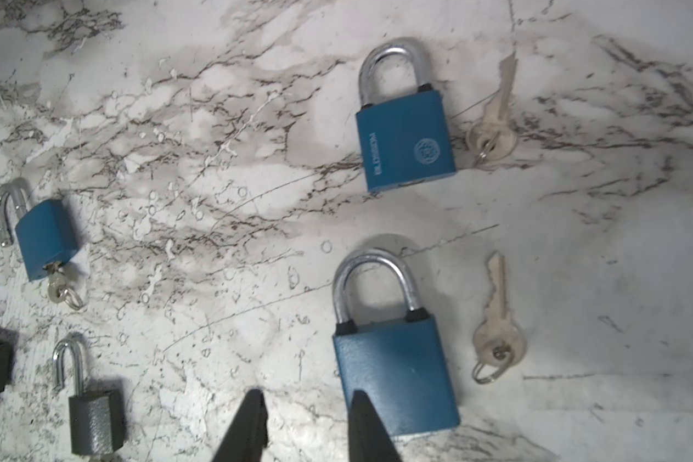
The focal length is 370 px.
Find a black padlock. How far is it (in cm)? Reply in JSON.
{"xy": [96, 424], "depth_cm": 20.0}
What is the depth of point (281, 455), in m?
0.17
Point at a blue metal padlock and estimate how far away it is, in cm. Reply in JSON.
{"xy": [388, 356], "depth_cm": 15.0}
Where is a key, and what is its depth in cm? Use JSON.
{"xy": [498, 340], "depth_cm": 14.9}
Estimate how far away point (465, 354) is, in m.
0.15
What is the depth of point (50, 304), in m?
0.23
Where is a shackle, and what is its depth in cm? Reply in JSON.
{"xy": [403, 47], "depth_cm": 16.4}
